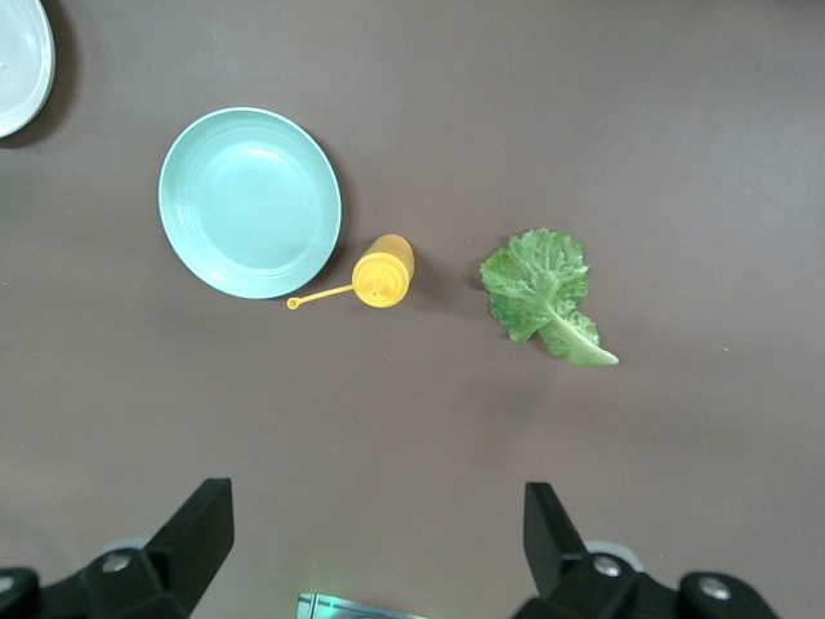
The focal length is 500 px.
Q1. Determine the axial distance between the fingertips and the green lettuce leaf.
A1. 37.6 cm

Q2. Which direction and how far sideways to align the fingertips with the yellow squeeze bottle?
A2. 1.4 cm left

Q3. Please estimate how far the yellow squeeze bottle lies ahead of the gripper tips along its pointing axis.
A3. 25.6 cm

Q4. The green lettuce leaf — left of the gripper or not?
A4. No

